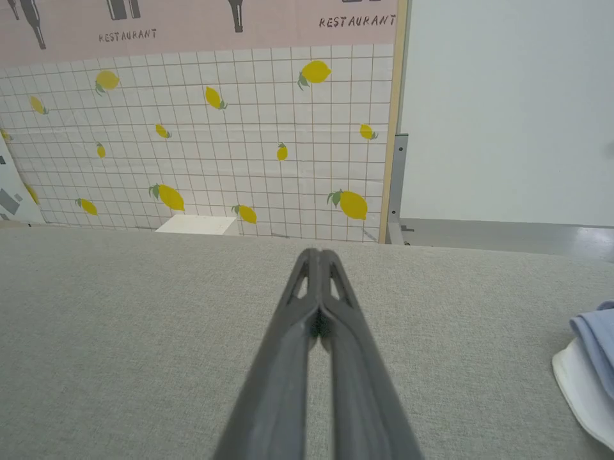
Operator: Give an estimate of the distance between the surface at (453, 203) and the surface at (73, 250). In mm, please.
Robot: Roughly 1020 mm in a straight line.
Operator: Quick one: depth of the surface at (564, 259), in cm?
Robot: Roughly 39.7 cm from the viewpoint.
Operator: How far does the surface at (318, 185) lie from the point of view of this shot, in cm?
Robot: Somewhere near 91.4 cm.
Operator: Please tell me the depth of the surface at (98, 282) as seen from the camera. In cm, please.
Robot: Somewhere near 36.4 cm.
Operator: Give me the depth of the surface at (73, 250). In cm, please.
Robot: 44.4 cm from the camera.
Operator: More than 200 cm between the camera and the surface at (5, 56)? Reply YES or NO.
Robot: NO
